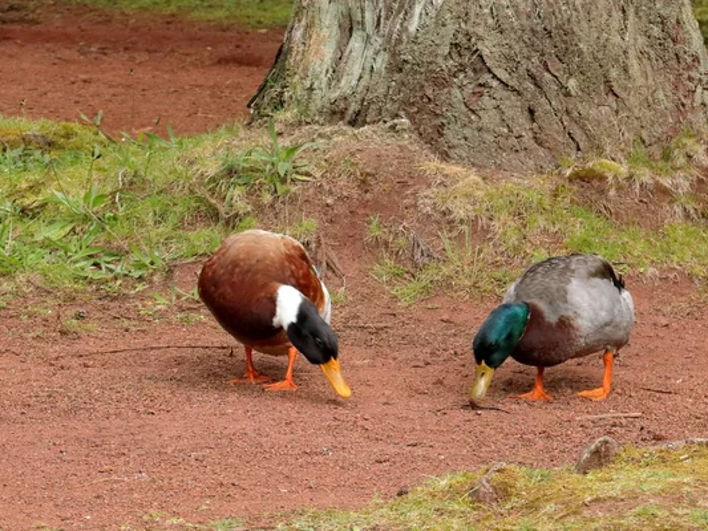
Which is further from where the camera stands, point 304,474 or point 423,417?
point 423,417

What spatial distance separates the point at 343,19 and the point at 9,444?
24.8 ft

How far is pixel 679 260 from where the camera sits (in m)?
17.3

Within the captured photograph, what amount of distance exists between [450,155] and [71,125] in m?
4.68

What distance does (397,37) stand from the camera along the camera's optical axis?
1792 cm

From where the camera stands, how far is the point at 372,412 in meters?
12.6

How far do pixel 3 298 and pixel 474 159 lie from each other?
3291 mm

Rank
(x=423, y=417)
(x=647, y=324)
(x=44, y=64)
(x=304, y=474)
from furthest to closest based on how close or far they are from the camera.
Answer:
(x=44, y=64)
(x=647, y=324)
(x=423, y=417)
(x=304, y=474)

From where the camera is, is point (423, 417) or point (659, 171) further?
point (659, 171)

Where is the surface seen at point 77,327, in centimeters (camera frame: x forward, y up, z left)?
(1559, -33, 149)

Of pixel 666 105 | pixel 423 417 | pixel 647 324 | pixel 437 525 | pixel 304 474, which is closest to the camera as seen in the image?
pixel 437 525

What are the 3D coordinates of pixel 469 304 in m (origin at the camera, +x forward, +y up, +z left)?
(16.44, -0.22, -0.66)

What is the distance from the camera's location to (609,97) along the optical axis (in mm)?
18279

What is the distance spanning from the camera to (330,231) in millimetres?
17391

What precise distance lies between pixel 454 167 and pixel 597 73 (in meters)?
1.14

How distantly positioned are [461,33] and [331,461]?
7193 millimetres

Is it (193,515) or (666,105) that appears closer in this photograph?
(193,515)

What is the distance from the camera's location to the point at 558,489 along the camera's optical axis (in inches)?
362

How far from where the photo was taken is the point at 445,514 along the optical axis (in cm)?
912

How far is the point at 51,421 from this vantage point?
1216cm

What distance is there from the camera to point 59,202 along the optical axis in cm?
1785

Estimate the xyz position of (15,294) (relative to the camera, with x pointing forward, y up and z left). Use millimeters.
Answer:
(16550, -164, 1946)

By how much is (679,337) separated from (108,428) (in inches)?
177
